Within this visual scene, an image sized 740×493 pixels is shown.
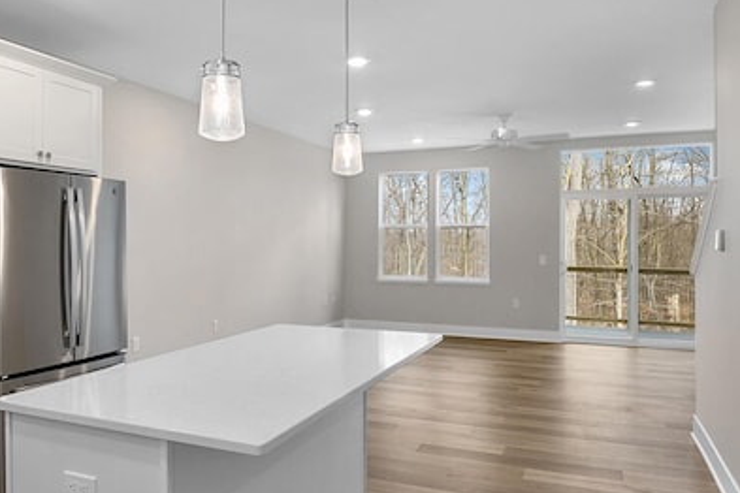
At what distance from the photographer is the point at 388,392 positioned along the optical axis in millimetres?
5450

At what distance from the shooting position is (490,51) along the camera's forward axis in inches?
175

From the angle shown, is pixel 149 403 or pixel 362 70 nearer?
pixel 149 403

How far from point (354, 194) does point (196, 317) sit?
4.14 meters

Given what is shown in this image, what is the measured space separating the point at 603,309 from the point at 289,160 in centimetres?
437

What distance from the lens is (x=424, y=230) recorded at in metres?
9.03

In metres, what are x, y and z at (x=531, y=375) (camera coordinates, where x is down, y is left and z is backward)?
(1.25, -1.54, -6.32)

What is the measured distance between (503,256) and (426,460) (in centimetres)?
511

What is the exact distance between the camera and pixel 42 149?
11.0 ft

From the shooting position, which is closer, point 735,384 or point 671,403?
point 735,384

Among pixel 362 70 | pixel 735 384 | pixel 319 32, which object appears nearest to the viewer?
pixel 735 384

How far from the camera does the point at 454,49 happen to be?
14.3 feet

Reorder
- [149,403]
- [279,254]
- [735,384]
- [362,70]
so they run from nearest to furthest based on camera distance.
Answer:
[149,403] → [735,384] → [362,70] → [279,254]

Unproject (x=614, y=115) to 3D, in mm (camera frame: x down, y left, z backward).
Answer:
(-1353, -2492, -6809)

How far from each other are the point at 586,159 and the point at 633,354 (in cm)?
252

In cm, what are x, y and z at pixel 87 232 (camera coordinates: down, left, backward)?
(-8, 161, -341)

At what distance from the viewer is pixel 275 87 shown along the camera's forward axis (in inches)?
208

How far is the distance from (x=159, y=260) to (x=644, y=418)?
393 cm

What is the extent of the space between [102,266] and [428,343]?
6.60ft

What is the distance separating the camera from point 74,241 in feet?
10.9

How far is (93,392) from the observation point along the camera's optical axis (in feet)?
5.85

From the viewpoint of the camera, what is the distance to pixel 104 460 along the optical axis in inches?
61.4

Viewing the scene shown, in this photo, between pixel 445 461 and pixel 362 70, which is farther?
pixel 362 70
